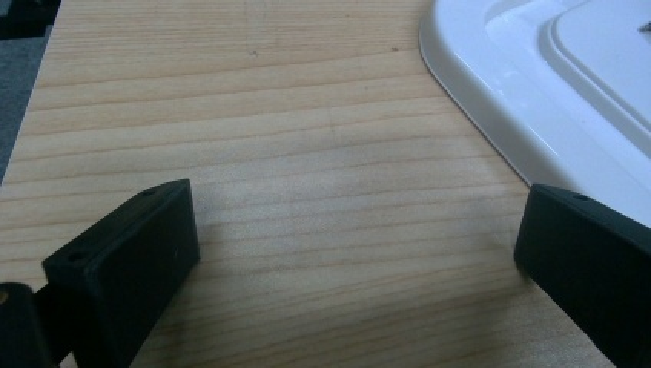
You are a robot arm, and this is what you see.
**Question:** Looking at this photo, is point (478, 324) or the white lid located at (561, 92) farther from where the picture was taken?
**Answer:** The white lid located at (561, 92).

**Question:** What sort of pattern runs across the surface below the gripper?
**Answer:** It has thin, wavy wood grain lines running from side to side.

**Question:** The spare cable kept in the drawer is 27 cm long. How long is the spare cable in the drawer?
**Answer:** 27 cm

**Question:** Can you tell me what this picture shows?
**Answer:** Two dark gripper fingers are spread apart over a light wooden surface, with part of a glossy white plastic object at the upper right.

**Question:** The wooden tabletop located at (294, 138) to point (300, 209), how far?
**Answer:** 3 cm.

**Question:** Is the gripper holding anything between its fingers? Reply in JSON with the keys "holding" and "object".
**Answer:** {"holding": false, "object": null}

**Question:** Tell me the distance between the camera and the wooden tabletop located at (294, 138).
**Answer:** 12 cm.

**Question:** Range to point (358, 339)?
**Answer:** 9 cm.

